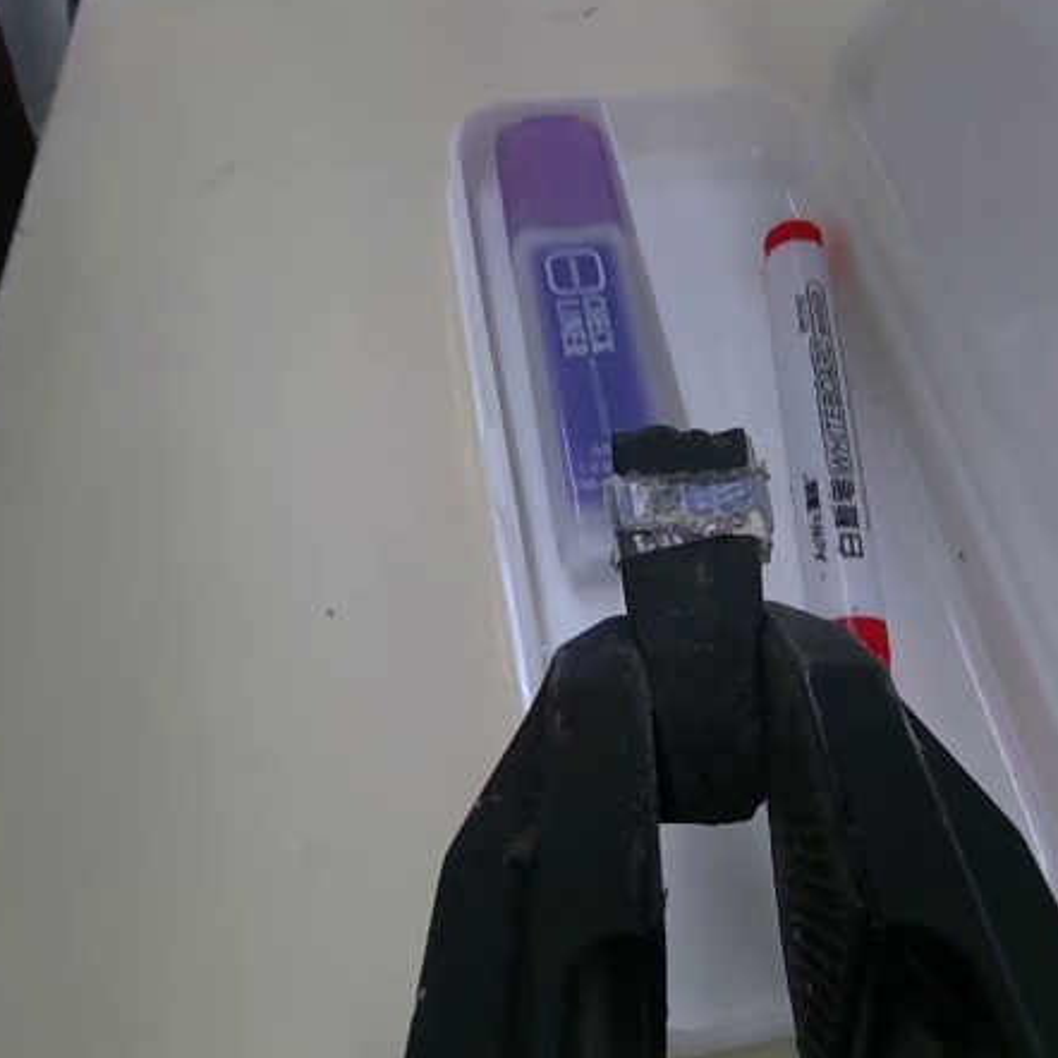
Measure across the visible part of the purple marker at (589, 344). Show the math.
Physical size ~ 2.8 cm
Edges: (529, 354), (659, 333)
Size in the image = sqrt((659 - 529)**2 + (354 - 333)**2) = 132 px
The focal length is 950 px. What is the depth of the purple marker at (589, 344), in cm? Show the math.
Distance from the camera = focal length * physical size / size in the image = 950 * 2.8 / 132 = 20.2 cm
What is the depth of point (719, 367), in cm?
20.6
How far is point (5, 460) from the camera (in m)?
0.186
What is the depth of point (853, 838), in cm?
6.4
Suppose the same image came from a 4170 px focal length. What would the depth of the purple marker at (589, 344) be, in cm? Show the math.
Distance from the camera = focal length * physical size / size in the image = 4170 * 2.8 / 132 = 88.5 cm
